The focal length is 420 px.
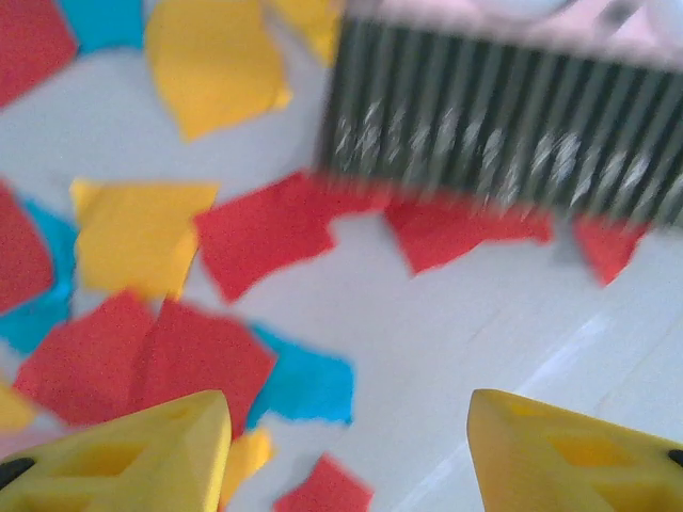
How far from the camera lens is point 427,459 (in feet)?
0.603

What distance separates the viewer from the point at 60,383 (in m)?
0.184

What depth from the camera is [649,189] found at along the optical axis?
0.424ft

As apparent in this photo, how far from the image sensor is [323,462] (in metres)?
0.183

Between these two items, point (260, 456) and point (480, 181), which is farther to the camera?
point (260, 456)

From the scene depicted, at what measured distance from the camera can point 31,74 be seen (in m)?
0.198

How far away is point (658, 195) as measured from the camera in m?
0.131

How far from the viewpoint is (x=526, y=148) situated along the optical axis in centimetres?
12.8

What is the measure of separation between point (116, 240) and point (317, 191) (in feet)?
0.310

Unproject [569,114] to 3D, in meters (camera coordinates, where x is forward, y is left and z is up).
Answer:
(0.124, -0.068, 0.042)

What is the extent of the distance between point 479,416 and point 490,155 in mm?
78

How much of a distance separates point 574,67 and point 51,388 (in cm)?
23.5

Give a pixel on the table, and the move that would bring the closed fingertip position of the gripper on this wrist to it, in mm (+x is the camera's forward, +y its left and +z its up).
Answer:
(448, 352), offset (95, -46, -9)

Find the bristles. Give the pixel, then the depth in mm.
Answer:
(502, 139), 128 mm

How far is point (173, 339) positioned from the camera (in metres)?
0.187

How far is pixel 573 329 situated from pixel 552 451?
0.142 m

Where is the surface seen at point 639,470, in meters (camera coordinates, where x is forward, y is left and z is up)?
(0.061, -0.044, -0.032)

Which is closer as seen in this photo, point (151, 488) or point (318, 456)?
point (151, 488)

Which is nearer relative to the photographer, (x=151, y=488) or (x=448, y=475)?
(x=151, y=488)
